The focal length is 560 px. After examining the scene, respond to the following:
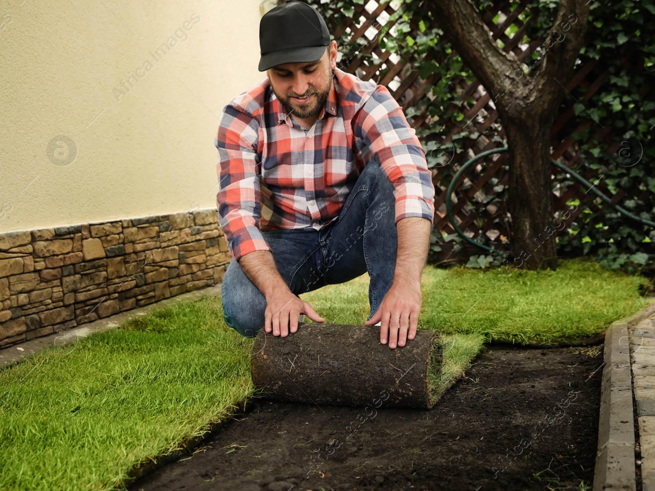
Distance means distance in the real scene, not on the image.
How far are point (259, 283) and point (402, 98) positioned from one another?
119 inches

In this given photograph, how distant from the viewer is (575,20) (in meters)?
3.30

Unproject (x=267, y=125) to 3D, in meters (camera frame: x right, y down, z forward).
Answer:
(-0.24, -0.48, 2.23)

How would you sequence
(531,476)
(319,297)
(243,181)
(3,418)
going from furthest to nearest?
(319,297)
(243,181)
(3,418)
(531,476)

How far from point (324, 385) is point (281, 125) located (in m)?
1.02

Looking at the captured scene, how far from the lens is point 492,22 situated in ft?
13.5

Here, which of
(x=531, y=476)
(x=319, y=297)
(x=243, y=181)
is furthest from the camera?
(x=319, y=297)

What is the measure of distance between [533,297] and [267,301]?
5.63 ft

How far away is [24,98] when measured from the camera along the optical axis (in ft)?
8.69

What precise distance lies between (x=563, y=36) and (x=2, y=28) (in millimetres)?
3002

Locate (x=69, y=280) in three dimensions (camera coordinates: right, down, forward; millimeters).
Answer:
(-1287, 175, 2838)

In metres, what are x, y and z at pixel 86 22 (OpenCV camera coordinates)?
(-1.27, -1.18, 3.00)

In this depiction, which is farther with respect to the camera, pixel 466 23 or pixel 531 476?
pixel 466 23

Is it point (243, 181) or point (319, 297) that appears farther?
point (319, 297)

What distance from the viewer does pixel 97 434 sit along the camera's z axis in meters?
1.60

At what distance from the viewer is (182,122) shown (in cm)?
383

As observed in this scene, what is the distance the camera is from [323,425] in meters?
1.74

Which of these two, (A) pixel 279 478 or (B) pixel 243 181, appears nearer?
(A) pixel 279 478

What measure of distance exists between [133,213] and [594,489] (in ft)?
9.19

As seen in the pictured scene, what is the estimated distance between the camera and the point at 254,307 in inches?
84.2

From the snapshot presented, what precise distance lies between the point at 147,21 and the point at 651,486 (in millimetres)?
3476

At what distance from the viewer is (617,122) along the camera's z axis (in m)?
3.78

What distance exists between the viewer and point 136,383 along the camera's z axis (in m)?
2.04
